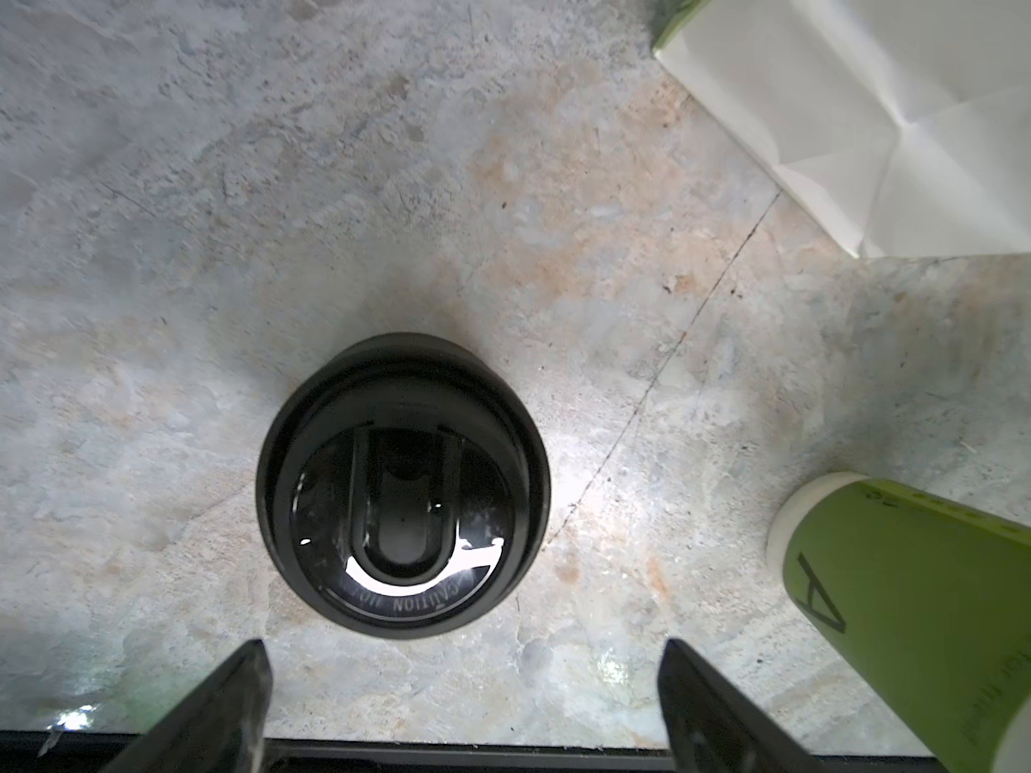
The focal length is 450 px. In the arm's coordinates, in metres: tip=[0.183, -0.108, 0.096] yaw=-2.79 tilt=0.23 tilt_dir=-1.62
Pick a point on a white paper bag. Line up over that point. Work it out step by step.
White paper bag: pixel (923, 117)
Going straight down, the gripper lands at: (453, 558)
Error right in the picture ≈ 0.113 m
Error up in the picture ≈ 0.108 m
Picture right, in the arm's axes = (cos(yaw), sin(yaw)) = (cos(-2.79), sin(-2.79)) = (-0.939, -0.344)
Picture up, in the arm's axes = (-sin(yaw), cos(yaw)) = (0.344, -0.939)
Move = error right × picture right + error up × picture up = 0.113 × (-0.939, -0.344) + 0.108 × (0.344, -0.939) = (-0.069, -0.140) m
Target = tip + move = (0.183, -0.108) + (-0.069, -0.140) = (0.114, -0.248) m
Length of the move = √((-0.069)² + (-0.140)²) = 0.156 m
Lined up before moving (within 0.02 m)? 0.156 ≥ 0.02, so no
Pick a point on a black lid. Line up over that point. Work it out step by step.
Black lid: pixel (403, 485)
Going straight down, the gripper lands at: (453, 558)
Error right in the picture ≈ -0.014 m
Error up in the picture ≈ 0.021 m
Picture right, in the arm's axes = (cos(yaw), sin(yaw)) = (cos(-2.79), sin(-2.79)) = (-0.939, -0.344)
Picture up, in the arm's axes = (-sin(yaw), cos(yaw)) = (0.344, -0.939)
Move = error right × picture right + error up × picture up = -0.014 × (-0.939, -0.344) + 0.021 × (0.344, -0.939) = (0.020, -0.015) m
Target = tip + move = (0.183, -0.108) + (0.020, -0.015) = (0.203, -0.123) m
Length of the move = √(0.020² + (-0.015)²) = 0.025 m
Lined up before moving (within 0.02 m)? 0.025 ≥ 0.02, so no
